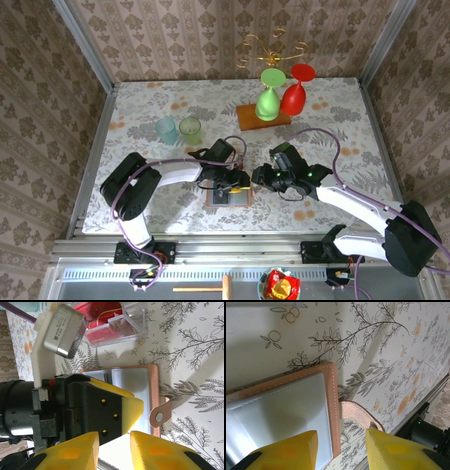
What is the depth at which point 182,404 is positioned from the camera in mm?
159

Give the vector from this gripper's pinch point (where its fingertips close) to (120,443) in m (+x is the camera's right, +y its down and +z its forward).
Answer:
(0.012, 0.064, 0.143)

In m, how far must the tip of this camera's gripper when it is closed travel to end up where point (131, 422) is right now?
0.037

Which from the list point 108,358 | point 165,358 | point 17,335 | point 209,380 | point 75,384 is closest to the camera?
point 75,384

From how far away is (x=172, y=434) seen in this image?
0.172 meters

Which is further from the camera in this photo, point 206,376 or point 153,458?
point 206,376

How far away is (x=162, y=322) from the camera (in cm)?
15.8

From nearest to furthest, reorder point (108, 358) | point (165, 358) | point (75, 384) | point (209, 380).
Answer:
point (75, 384) < point (209, 380) < point (165, 358) < point (108, 358)

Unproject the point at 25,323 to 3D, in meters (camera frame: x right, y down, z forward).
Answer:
(-0.272, -0.192, 0.419)

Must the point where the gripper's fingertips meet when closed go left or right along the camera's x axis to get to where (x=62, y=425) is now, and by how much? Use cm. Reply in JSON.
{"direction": "left", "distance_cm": 4.4}

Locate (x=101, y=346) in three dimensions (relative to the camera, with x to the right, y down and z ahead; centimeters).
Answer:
(-1.8, -6.6, 22.5)

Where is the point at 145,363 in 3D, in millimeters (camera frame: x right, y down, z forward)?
(43, -30, 180)

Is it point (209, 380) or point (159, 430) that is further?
point (159, 430)

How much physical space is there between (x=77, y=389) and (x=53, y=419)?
0.029m

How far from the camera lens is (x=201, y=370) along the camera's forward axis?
14.1cm

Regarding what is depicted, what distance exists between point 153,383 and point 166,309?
0.085 meters

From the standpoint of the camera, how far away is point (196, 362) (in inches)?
5.60

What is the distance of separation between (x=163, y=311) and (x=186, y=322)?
0.030 metres

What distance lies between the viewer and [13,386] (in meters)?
0.134

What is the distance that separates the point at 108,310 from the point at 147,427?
15.5 cm

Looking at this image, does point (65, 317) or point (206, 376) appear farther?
point (206, 376)

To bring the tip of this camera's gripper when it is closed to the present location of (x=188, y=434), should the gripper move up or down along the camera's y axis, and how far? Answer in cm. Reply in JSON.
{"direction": "down", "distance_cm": 2.2}

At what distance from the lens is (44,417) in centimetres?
10.5

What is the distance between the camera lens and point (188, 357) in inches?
5.74

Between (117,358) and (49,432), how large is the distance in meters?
0.142

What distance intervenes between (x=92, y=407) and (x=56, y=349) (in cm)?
5.8

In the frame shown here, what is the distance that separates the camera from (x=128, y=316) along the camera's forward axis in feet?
0.484
